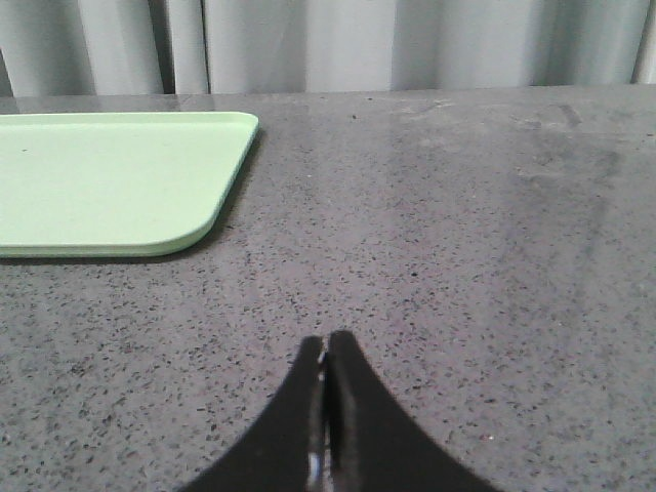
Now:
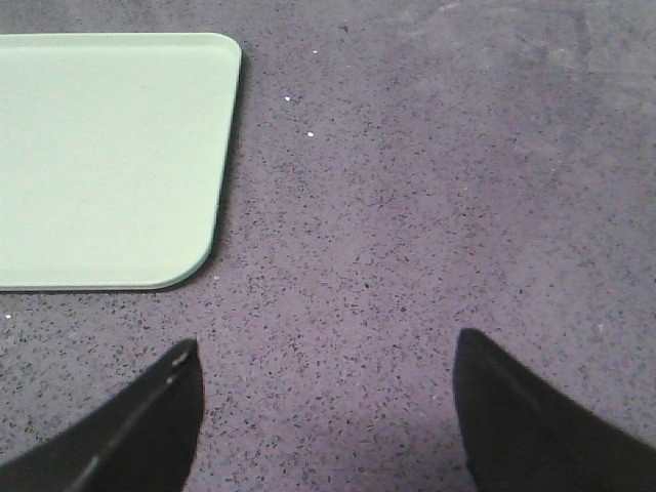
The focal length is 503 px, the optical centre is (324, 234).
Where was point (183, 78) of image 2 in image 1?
[204, 140]
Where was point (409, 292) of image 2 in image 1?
[421, 262]
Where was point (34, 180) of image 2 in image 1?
[47, 193]
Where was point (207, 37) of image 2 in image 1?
[229, 115]
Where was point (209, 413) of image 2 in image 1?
[187, 352]
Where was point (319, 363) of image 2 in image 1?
[320, 313]
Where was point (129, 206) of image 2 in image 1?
[135, 208]
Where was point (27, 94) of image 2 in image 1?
[59, 148]
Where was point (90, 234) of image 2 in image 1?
[91, 224]
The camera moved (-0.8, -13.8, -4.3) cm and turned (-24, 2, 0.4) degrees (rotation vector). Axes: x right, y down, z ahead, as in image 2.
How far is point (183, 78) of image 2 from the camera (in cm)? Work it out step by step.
In image 1: (204, 140)
Lens distortion: small
With the camera's turn undone = (204, 140) rotated by (24, -2, -0.4) degrees = (158, -114)
Shift in y = -114 - 78 = -192 px
Pixels from centre = -114 - 234 = -348 px
Depth = (focal length * move down - pixels from centre * move ahead) / shift = (503 * (-13.8) - (-348) * (-4.3)) / (-192) = (-6941.4 - 1496.4) / (-192) = -8437.8 / (-192) = 43.9 cm
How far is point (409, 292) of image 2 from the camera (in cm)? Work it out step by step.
In image 1: (421, 262)
Lens distortion: small
With the camera's turn undone = (421, 262) rotated by (24, -2, -0.4) degrees = (408, 43)
Shift in y = 43 - 292 = -249 px
Pixels from centre = 43 - 234 = -191 px
Depth = (focal length * move down - pixels from centre * move ahead) / shift = (503 * (-13.8) - (-191) * (-4.3)) / (-249) = (-6941.4 - 821.3) / (-249) = -7762.7 / (-249) = 31.2 cm
